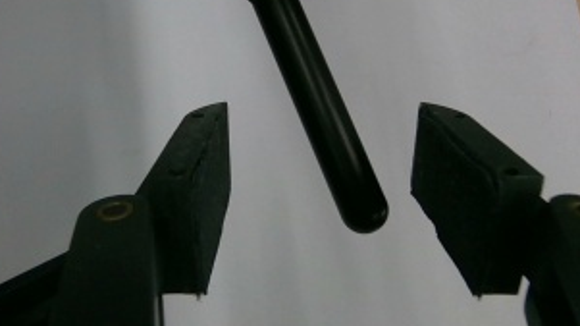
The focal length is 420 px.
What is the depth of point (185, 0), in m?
0.216
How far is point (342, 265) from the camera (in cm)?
22.8
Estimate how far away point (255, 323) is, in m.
0.199
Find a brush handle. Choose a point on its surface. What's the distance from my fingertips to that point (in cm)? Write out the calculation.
Where the fingertips would meet: at (319, 134), depth ≈ 11.2 cm
Brush handle: at (288, 31), depth ≈ 10.8 cm
Forward = object depth - fingertip depth = 10.8 - 11.2 = -0.4 cm
Right of the fingertips ≈ -0.8 cm
Down from the fingertips ≈ -2.7 cm
Total distance = √(forward² + right² + down²) = √((-0.4)² + (-0.8)² + (-2.7)²) = 2.8 cm
